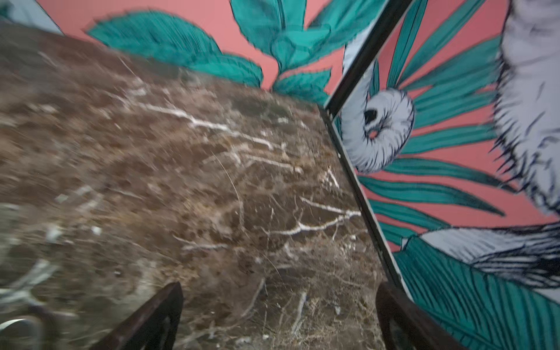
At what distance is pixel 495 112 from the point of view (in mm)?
258

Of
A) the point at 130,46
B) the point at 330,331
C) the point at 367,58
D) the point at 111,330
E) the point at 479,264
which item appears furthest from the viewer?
the point at 367,58

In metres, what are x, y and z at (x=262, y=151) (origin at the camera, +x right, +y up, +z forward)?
(-0.027, 0.048, 0.342)

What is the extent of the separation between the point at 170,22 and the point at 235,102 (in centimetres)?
18.0

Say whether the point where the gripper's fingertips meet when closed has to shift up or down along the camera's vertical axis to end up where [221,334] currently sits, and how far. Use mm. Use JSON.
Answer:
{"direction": "down", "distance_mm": 86}

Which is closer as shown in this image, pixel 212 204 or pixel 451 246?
pixel 212 204

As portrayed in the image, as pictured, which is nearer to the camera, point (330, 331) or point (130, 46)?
point (330, 331)

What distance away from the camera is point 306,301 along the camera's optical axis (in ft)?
0.758

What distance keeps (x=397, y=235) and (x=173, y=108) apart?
0.451m

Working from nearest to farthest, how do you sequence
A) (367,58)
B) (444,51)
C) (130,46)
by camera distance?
(444,51) < (130,46) < (367,58)

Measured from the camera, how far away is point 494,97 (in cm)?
26.0

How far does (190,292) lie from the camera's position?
0.196m

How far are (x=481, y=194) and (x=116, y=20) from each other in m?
0.644

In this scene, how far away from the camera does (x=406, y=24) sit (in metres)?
0.384

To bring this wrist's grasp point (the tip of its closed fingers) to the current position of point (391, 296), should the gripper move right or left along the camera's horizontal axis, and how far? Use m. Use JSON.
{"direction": "right", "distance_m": 0.046}

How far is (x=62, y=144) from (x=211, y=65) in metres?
0.308

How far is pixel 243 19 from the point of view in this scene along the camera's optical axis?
388 mm

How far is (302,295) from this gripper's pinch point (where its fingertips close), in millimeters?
161

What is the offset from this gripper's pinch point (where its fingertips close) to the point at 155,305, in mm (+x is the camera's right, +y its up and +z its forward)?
(-46, 6, -19)

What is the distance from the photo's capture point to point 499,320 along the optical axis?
9.41 inches

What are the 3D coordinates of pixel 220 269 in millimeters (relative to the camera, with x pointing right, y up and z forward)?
(-64, -92, 217)

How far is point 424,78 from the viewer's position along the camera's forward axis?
0.345 metres

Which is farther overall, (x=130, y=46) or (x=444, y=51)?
(x=130, y=46)

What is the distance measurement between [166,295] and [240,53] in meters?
0.467

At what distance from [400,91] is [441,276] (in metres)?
0.314

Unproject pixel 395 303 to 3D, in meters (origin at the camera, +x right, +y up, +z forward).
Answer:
(0.045, -0.044, 0.075)

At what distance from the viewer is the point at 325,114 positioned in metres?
0.519
